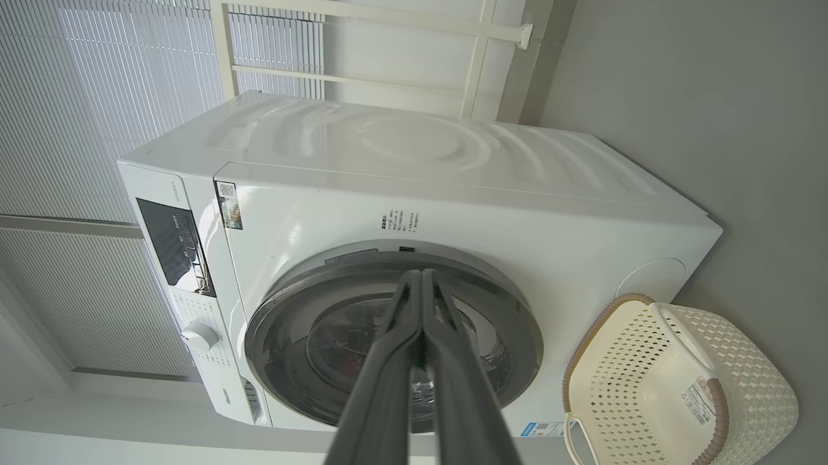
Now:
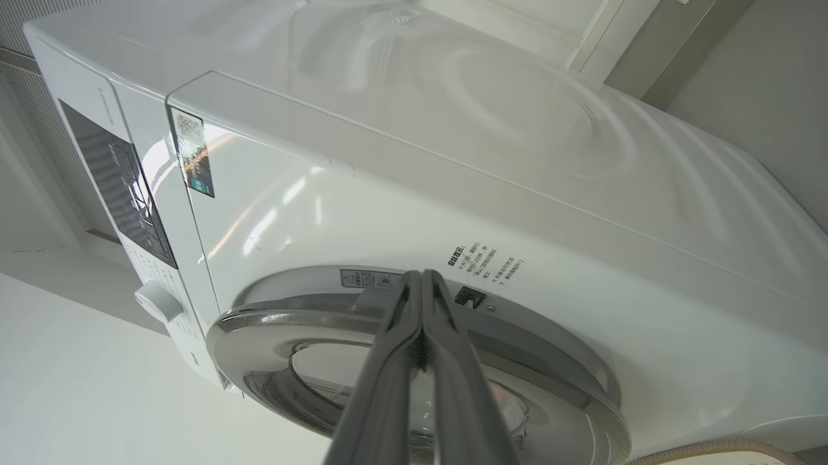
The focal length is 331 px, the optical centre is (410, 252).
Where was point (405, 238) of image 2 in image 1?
[351, 224]
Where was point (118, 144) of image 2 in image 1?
[180, 213]
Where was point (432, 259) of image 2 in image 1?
[372, 229]
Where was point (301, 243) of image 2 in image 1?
[297, 244]
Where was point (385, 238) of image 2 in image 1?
[341, 227]
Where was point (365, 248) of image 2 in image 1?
[332, 236]
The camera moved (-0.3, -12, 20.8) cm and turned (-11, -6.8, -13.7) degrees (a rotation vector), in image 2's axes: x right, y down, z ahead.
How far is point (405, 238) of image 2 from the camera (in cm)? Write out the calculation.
Same point in image 1: (351, 224)
Lens distortion: small
With the camera's turn undone = (351, 224) rotated by (11, 6.8, 13.7) degrees = (405, 150)
Disparity in y = 150 − 238 = -88 px
Pixels from centre = 150 − 252 = -102 px
Depth = (focal length × move down − pixels from centre × move ahead) / disparity = (331 × (-12) − (-102) × 20.8) / (-88) = (-3972 − (-2121.6)) / (-88) = -1850.4 / (-88) = 21.0 cm
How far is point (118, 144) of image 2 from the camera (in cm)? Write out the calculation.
Same point in image 1: (180, 213)
Lens distortion: too large to triangulate
Estimated depth ≈ 23.9 cm
